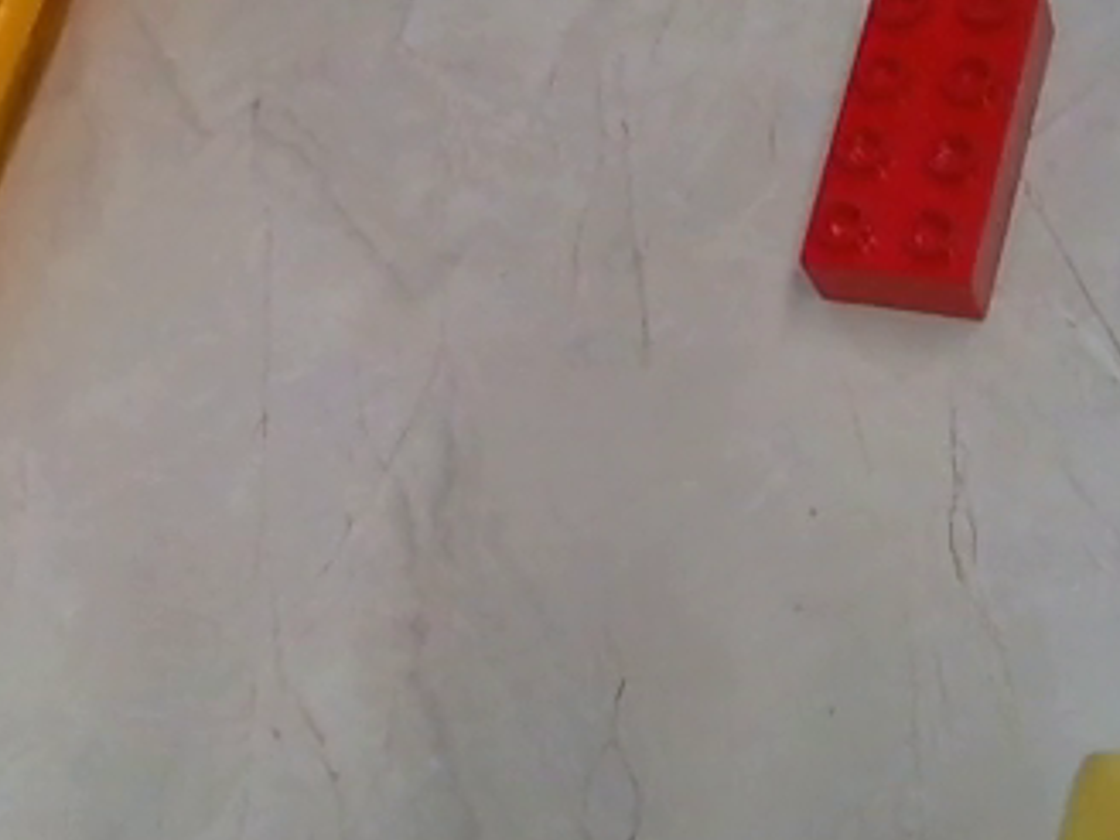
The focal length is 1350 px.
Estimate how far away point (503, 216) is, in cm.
32.0
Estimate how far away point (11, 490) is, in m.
0.372
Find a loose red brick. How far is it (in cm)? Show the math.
Pixel: (933, 145)
Edges: (839, 116), (1022, 160)
Span in pixels = √((1022 - 839)² + (160 - 116)²) = 188 px
Real span ≈ 3.4 cm
Depth = focal length × real span / span in pixels = 1350 × 3.4 / 188 = 24.4 cm
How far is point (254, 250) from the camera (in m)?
0.358
